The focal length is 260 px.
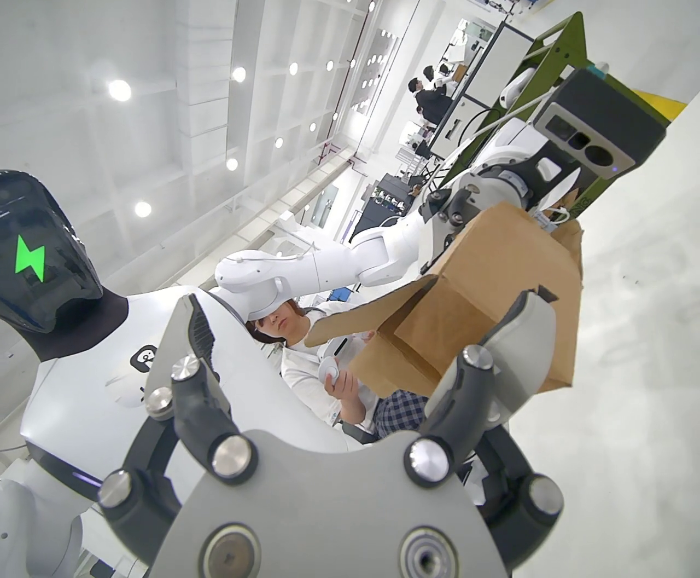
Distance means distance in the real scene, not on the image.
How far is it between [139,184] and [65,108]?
1.222 m

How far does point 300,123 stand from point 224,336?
6.323 metres

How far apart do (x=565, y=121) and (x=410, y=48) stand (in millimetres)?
7511

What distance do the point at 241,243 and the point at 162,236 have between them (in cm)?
154.4

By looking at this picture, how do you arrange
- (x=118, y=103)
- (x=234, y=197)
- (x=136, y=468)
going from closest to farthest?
1. (x=136, y=468)
2. (x=118, y=103)
3. (x=234, y=197)

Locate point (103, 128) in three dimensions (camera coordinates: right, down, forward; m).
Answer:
(-2.958, -1.920, 3.086)

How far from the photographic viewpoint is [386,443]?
61 millimetres

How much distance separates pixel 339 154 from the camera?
6658mm

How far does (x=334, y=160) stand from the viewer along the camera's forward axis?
6.625 meters

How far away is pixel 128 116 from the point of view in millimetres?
3253

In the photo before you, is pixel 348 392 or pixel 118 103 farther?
pixel 118 103

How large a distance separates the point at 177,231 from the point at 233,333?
5.123 metres

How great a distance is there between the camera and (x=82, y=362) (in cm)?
30.3

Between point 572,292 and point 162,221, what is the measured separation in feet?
17.404

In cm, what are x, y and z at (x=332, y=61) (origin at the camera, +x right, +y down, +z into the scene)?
(-12.1, -465.5, 532.9)

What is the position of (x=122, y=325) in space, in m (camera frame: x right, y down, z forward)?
(-0.288, 0.060, 0.341)

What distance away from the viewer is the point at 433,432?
6.3 cm

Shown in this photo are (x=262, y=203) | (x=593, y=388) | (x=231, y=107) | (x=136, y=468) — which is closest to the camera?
(x=136, y=468)

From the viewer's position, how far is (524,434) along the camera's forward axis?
0.369 m

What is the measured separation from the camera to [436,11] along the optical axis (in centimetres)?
491.6

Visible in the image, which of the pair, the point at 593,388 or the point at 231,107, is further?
the point at 231,107

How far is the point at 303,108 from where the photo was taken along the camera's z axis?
5530 mm

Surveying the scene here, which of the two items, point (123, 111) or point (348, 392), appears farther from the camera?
point (123, 111)
